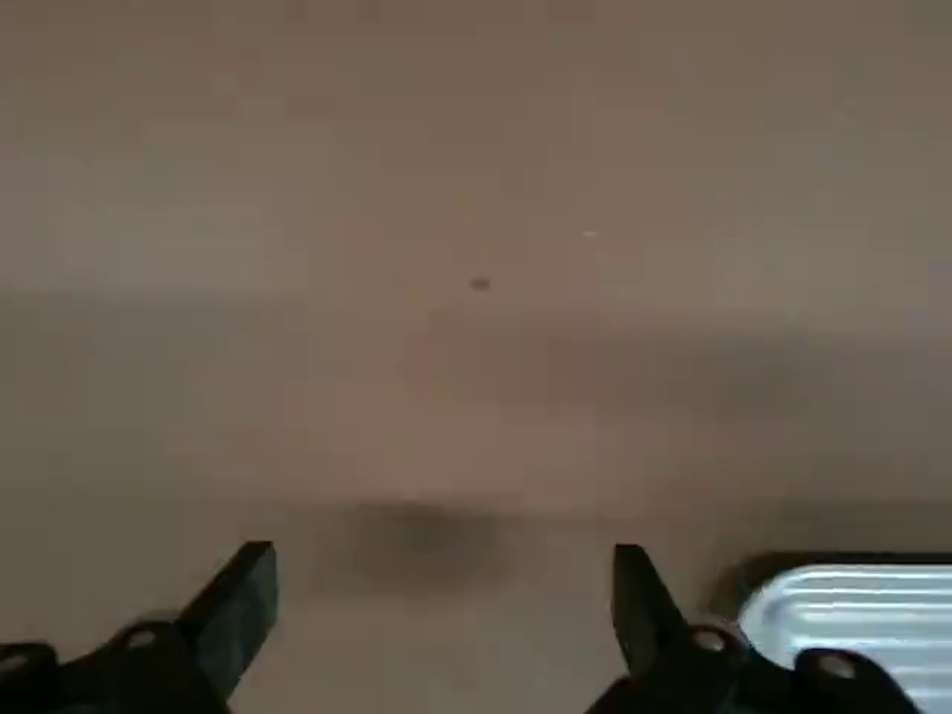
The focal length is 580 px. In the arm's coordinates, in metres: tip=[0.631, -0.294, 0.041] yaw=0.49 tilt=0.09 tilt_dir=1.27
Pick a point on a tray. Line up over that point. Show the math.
Tray: at (863, 626)
Going straight down, the gripper lands at: (448, 505)
Offset right in the picture: about 0.148 m
Offset up in the picture: about -0.046 m
Picture right, in the arm's axes = (cos(yaw), sin(yaw)) = (cos(0.49), sin(0.49)) = (0.882, 0.471)
Picture up, in the arm's axes = (-sin(yaw), cos(yaw)) = (-0.471, 0.882)
Move = offset right * picture right + offset up * picture up = 0.148 * (0.882, 0.471) + (-0.046) * (-0.471, 0.882) = (0.152, 0.029) m
New position = tip + move = (0.631, -0.294) + (0.152, 0.029) = (0.783, -0.265) m
Length of the move = sqrt(0.152^2 + 0.029^2) = 0.155 m
Already lined up (within 0.02 m)? 0.155 >= 0.02, so no
